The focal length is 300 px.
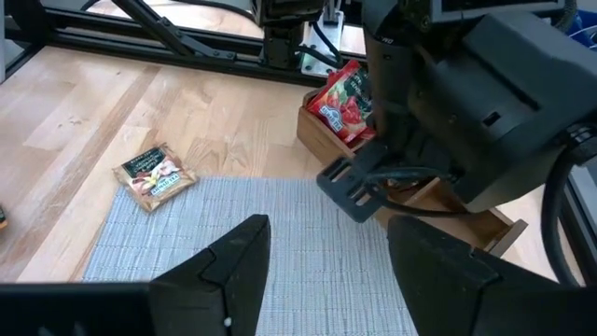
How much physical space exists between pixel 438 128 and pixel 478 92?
0.03 m

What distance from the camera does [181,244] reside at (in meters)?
0.29

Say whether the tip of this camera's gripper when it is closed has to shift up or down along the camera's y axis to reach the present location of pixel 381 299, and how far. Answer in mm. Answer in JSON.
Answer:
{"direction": "down", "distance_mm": 101}

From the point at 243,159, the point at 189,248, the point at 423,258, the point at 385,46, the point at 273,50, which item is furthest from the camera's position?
the point at 273,50

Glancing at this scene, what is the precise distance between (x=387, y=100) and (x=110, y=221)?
285 mm

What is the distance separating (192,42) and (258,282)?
0.42 metres

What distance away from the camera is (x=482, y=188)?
12.9 centimetres

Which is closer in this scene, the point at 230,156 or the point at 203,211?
the point at 203,211

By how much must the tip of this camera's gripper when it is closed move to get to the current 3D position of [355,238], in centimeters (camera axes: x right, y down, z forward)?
(4.5, 5.3, 20.0)

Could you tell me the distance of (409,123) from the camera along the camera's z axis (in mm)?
212

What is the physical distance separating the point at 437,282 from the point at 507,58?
0.331ft

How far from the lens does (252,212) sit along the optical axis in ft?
1.04

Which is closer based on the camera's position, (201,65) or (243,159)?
(243,159)

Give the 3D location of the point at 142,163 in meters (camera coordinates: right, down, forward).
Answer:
(-0.179, -0.006, 0.337)

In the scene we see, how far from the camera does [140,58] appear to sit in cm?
44.7

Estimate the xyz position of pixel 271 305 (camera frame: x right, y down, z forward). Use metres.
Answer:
(-0.026, 0.121, 0.265)

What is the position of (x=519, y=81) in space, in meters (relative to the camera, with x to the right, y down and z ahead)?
(0.086, -0.034, 0.117)

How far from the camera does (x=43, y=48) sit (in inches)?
17.66

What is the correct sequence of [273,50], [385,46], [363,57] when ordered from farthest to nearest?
[363,57] → [273,50] → [385,46]

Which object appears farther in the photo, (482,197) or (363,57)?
(363,57)

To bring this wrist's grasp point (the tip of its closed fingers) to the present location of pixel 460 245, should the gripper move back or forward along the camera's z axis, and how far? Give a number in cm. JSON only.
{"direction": "back", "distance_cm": 3.3}

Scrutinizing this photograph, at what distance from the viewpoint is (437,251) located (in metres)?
0.07

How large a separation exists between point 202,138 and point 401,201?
243 mm

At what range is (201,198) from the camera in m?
0.32

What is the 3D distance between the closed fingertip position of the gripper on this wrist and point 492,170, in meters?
0.07

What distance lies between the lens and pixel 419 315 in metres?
0.08

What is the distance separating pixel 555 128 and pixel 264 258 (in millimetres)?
112
